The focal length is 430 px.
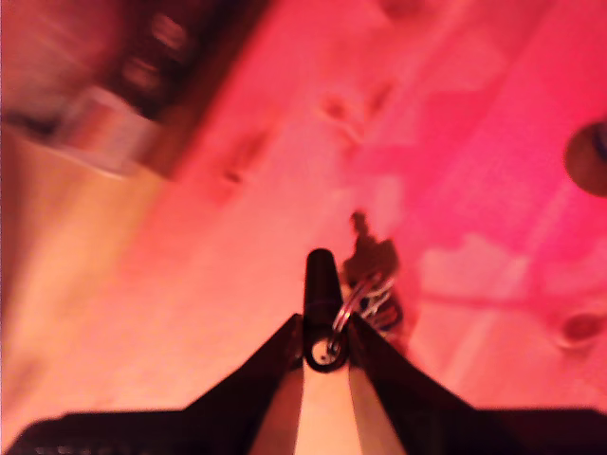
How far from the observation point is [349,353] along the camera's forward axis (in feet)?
0.385

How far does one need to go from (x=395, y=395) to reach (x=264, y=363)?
0.031 m

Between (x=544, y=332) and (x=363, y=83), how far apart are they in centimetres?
16.3

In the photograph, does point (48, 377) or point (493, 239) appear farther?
point (48, 377)

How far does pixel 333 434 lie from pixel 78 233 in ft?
0.673

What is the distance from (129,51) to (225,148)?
7.2 centimetres

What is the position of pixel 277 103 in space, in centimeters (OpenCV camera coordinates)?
(-2.3, -8.1, 26.2)

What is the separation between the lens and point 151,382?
25.5 cm

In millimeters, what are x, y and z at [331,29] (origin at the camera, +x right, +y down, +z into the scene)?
(10, -125, 260)

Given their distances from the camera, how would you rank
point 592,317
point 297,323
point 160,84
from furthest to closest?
point 160,84 → point 592,317 → point 297,323

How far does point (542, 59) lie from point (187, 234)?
0.222 meters

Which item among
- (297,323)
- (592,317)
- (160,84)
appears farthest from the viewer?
(160,84)

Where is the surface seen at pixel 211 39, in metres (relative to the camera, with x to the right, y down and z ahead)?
(-0.062, -0.118, 0.258)

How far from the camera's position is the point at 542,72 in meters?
0.225

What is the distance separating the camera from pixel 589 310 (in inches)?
7.99

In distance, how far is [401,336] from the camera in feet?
0.730

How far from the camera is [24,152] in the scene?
1.004 ft

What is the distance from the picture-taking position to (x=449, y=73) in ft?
0.780

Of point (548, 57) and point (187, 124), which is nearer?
point (548, 57)

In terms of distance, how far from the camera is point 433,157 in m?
0.233

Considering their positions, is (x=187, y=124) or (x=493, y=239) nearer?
(x=493, y=239)

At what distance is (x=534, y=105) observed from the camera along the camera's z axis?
224 millimetres
